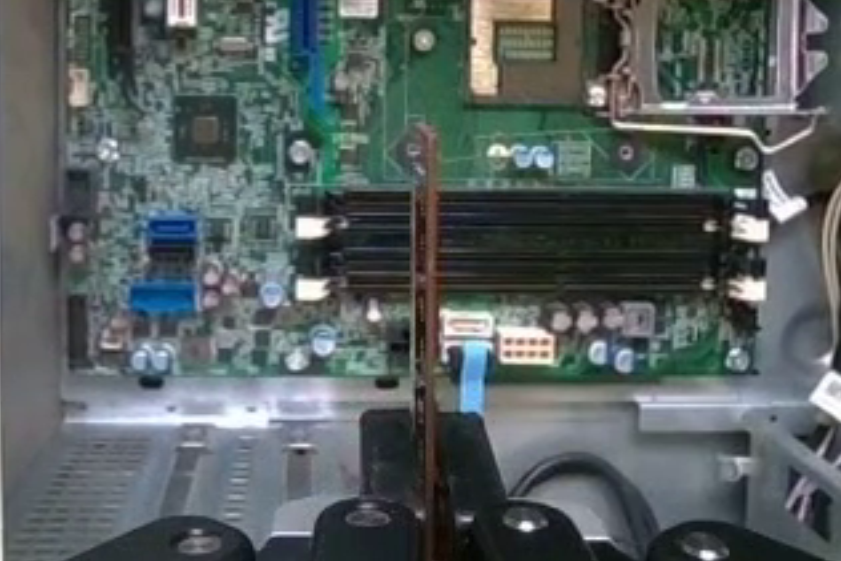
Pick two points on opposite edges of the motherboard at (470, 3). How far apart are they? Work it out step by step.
Physical size ≈ 24.5 cm
Edge pixels: (65, 3), (799, 3)
Size in the image = 799 − 65 = 734 px
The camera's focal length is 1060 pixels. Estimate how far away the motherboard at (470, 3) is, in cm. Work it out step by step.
Depth = focal length × physical size / size in the image = 1060 × 24.5 / 734 = 35.4 cm
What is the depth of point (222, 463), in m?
0.340
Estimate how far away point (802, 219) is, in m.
0.382
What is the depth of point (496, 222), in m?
0.364
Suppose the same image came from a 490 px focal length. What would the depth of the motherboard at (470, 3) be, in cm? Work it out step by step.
Depth = focal length × physical size / size in the image = 490 × 24.5 / 734 = 16.4 cm
